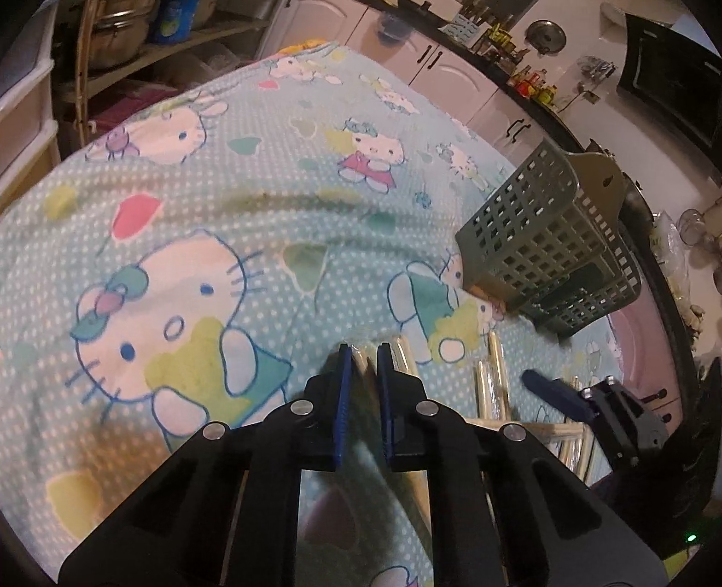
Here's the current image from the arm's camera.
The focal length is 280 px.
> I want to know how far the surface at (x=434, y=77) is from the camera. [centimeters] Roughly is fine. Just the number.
114
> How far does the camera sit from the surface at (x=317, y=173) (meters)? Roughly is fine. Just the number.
0.19
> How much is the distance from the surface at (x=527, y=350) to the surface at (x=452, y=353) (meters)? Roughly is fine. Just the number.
0.10
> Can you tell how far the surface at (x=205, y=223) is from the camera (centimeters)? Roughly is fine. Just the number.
13
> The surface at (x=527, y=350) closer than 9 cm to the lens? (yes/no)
No
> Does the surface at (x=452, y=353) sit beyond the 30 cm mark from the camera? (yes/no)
No
